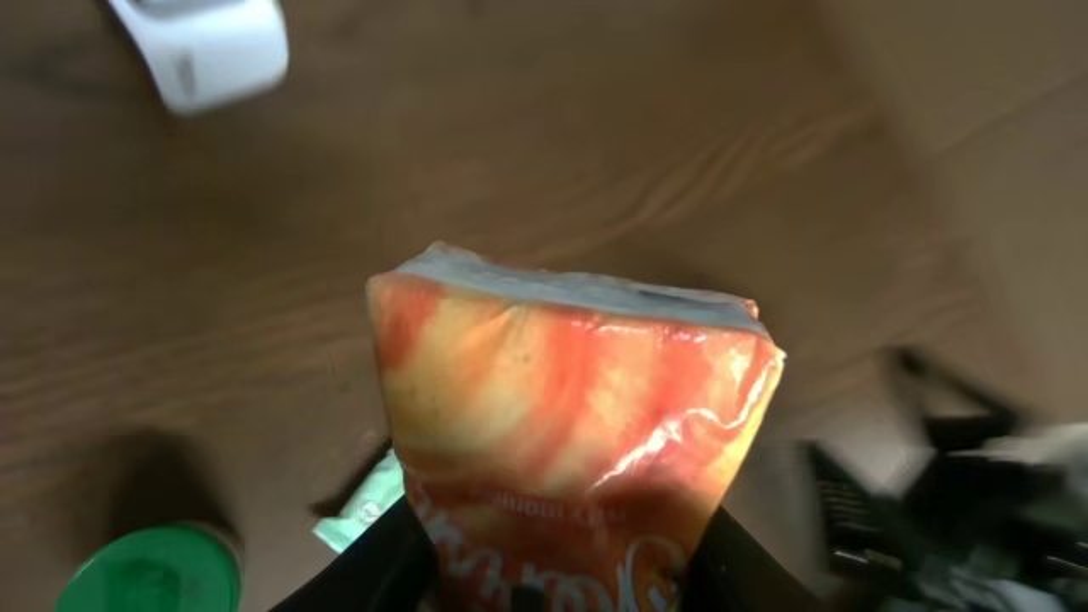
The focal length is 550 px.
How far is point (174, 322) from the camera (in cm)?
33.1
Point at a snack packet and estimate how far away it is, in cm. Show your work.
Location: (580, 383)
Edge pixels: (388, 416), (733, 476)
Span in pixels = √((733 − 388)² + (476 − 416)²) = 350 px
True span ≈ 4.6 cm
Depth = focal length × true span / span in pixels = 550 × 4.6 / 350 = 7.2 cm
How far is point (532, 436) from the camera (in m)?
0.070
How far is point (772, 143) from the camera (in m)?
0.606
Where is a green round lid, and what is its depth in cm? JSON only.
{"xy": [164, 570], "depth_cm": 23.5}
